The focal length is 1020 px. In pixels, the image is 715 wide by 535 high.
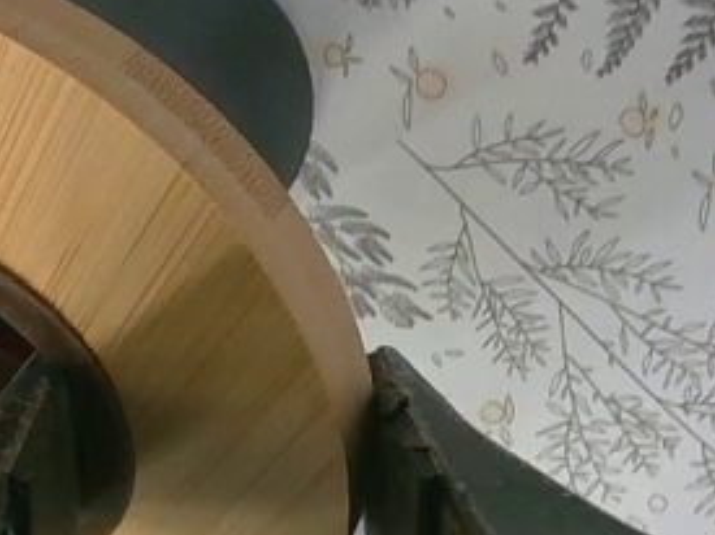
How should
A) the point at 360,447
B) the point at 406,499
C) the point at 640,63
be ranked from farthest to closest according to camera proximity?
the point at 640,63
the point at 360,447
the point at 406,499

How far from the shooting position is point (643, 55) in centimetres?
28.0

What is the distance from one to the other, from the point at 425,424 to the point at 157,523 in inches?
1.79

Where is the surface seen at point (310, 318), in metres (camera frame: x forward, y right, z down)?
(0.115, -0.005, 0.006)

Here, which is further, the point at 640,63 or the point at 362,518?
the point at 640,63

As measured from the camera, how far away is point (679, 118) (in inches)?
11.27

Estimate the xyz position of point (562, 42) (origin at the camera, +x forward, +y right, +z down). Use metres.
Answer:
(0.278, 0.054, -0.060)

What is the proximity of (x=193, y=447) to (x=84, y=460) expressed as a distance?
0.046 feet

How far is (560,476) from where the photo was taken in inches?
13.24

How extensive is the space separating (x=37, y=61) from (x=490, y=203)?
209 millimetres

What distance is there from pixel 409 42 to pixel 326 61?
2.3 cm

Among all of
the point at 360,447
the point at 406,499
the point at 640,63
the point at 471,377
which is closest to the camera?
the point at 406,499

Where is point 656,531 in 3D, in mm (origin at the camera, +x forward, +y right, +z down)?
(343, 96, 85)

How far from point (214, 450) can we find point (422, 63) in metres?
0.179

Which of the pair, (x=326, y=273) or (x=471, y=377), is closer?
(x=326, y=273)

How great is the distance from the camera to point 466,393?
0.324m

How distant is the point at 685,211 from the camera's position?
297mm

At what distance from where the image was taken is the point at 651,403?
0.324 m

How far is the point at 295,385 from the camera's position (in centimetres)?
11.6

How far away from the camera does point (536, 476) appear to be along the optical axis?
98 millimetres

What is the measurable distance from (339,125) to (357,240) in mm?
35

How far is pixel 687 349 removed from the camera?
0.315m

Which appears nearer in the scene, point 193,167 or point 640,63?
point 193,167
